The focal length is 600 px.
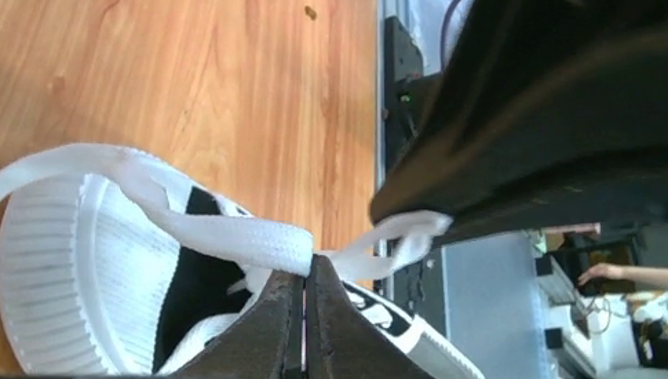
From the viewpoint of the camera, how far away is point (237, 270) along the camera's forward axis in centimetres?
22.2

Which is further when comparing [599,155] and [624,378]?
[624,378]

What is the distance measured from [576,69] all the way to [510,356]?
2.078 ft

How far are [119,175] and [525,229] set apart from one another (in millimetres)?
117

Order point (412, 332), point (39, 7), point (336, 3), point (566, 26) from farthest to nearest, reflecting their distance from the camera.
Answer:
point (336, 3) → point (412, 332) → point (39, 7) → point (566, 26)

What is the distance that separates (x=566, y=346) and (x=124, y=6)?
31.60 inches

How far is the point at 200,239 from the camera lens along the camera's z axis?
120 millimetres

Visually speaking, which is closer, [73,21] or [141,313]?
[141,313]

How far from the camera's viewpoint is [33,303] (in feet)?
0.540

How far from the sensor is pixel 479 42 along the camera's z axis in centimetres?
15.1

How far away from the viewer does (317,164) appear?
0.390m

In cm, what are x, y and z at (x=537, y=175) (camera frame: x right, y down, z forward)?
(4.3, -0.3, 12.7)

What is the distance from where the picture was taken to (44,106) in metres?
0.217

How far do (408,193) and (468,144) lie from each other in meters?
0.025

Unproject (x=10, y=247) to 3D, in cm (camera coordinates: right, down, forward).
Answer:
(-9.4, 1.7, 16.8)

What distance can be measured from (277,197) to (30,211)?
0.178m

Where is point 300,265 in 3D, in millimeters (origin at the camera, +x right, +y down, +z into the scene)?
(-7, 16, 122)

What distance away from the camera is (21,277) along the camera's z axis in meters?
0.165

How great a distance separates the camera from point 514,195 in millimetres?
134

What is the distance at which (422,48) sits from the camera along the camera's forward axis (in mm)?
644

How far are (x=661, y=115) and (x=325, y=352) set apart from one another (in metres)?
0.062

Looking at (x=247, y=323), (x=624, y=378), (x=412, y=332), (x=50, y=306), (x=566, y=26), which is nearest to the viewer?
(x=247, y=323)

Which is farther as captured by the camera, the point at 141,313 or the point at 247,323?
the point at 141,313
